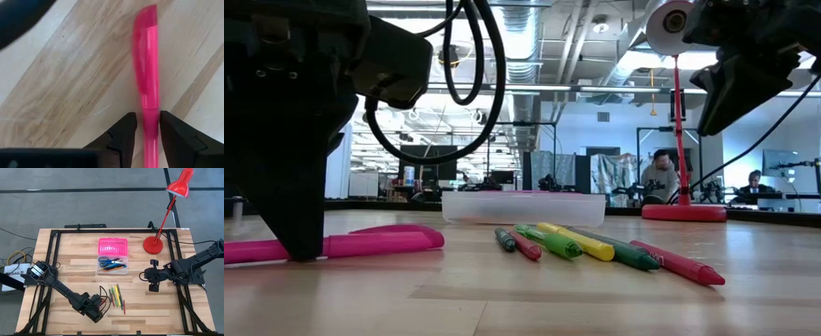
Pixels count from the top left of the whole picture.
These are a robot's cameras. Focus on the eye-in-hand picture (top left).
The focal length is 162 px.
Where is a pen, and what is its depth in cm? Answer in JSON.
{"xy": [147, 74], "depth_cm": 8.8}
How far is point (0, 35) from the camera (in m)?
0.081
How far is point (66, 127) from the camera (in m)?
0.089
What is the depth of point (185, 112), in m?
0.095
